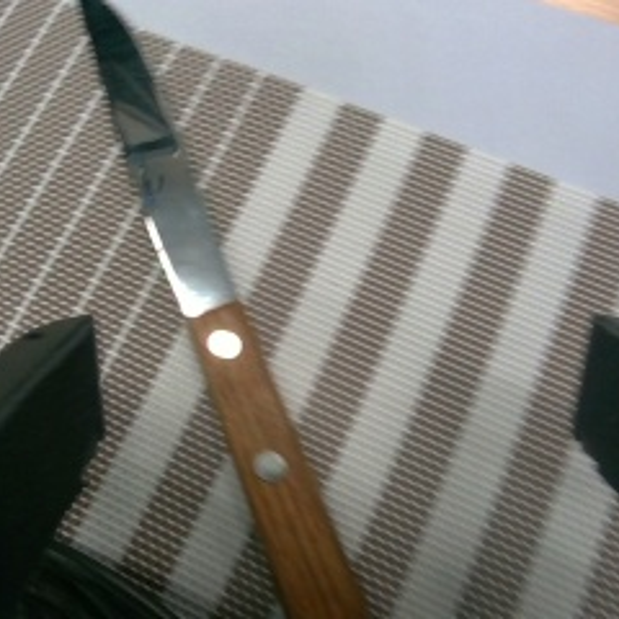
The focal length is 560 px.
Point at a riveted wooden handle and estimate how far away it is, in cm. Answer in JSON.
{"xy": [315, 579], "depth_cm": 10.9}
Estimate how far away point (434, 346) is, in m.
0.127
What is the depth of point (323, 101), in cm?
14.5
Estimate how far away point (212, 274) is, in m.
0.129
